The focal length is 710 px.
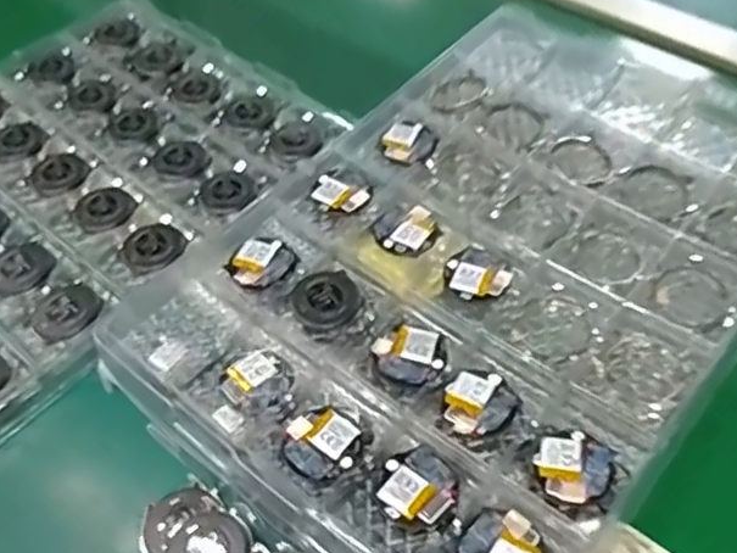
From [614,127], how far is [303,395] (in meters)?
0.32

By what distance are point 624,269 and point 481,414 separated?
0.15 meters

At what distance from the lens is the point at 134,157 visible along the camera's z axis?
1.894ft

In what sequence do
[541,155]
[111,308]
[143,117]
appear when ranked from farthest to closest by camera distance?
[143,117] > [541,155] > [111,308]

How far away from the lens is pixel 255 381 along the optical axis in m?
0.42

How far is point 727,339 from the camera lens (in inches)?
15.71

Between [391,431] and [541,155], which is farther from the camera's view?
[541,155]

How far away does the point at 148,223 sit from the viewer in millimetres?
518

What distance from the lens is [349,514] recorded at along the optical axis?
0.36m

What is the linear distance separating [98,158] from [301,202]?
0.18 meters

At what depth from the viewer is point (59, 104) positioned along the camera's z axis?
60.8cm

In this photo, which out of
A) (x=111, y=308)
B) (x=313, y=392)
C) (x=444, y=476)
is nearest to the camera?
(x=444, y=476)

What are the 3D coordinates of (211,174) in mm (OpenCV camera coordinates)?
(-117, -75, 547)

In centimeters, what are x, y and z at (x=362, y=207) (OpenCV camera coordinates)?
(-0.4, -4.7, 49.9)

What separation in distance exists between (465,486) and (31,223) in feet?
1.20

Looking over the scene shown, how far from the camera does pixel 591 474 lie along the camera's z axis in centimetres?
36.0

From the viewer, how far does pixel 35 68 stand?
0.64 m

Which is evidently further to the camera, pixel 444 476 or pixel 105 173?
pixel 105 173

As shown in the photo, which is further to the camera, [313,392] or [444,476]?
[313,392]

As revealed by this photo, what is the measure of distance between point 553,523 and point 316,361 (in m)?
0.16

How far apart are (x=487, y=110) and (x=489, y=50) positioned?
0.10m

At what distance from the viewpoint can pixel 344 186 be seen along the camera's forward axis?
1.657ft

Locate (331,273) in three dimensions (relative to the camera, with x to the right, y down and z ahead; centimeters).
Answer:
(-2.3, -0.2, 45.9)
